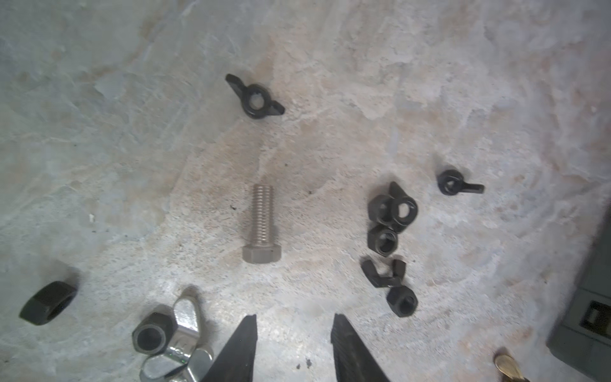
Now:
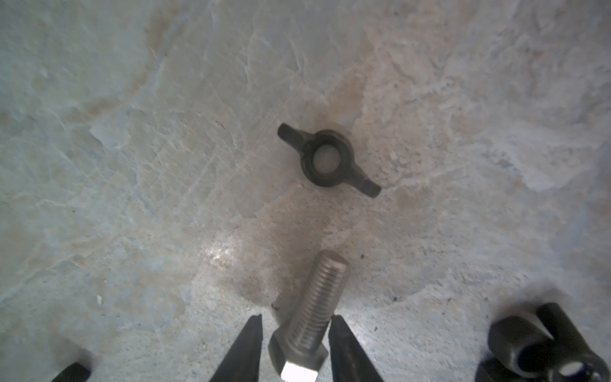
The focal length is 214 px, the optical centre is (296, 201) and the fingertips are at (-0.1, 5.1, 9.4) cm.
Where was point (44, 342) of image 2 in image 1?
[33, 266]
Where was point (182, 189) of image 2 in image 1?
[163, 125]
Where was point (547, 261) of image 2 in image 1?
[386, 160]
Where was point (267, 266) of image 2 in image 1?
[225, 177]
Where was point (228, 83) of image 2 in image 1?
[193, 59]
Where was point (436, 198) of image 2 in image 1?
[322, 125]
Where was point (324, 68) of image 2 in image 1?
[249, 53]
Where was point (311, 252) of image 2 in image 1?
[253, 165]
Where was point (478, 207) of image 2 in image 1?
[344, 129]
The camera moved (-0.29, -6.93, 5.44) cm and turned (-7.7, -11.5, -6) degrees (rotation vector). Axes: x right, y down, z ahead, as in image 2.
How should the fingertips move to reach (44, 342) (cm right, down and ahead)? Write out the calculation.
In image 1: (33, 266)
Lens distortion: small
Corrected for the turn = (33, 266) rotated by (7.7, 11.5, 6) degrees = (121, 207)
Parallax in y = 207 - 342 = -135 px
Pixels from centre = 207 - 201 = 6 px
Depth = (focal length · move down - pixels from centre · move ahead) / parallax = (214 · (-6.93) - 6 · 5.44) / (-135) = (-1483.02 - 32.64) / (-135) = -1515.66 / (-135) = 11.2 cm
Right of the camera ≈ -13.3 cm
Down from the camera ≈ 6.9 cm
Offset = (right, down, depth) - fingertips = (-13.3, 6.9, 11.2) - (-0.1, 5.1, 9.4) = (-13.2, 1.8, 1.8) cm
If I closed now, would that point be between the fingertips? no
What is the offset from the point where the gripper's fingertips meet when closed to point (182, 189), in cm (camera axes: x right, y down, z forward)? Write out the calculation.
In image 1: (163, 125)
Lens distortion: small
Corrected for the turn = (163, 125) rotated by (7.7, 11.5, 6) degrees = (220, 89)
Parallax in y = 89 - 189 = -100 px
Pixels from centre = 89 - 201 = -112 px
Depth = (focal length · move down - pixels from centre · move ahead) / parallax = (214 · (-6.93) - (-112) · 5.44) / (-100) = (-1483.02 - (-609.28)) / (-100) = -873.74 / (-100) = 8.7 cm
Right of the camera = (x - centre x) · depth / focal length = (182 - 296) · 8.7 / 214 = -4.6 cm
Down from the camera = (y - centre y) · depth / focal length = (189 - 201) · 8.7 / 214 = -0.5 cm
Offset = (right, down, depth) - fingertips = (-4.6, -0.5, 8.7) - (-0.1, 5.1, 9.4) = (-4.5, -5.6, -0.7) cm
If I closed now, would that point be between the fingertips? no
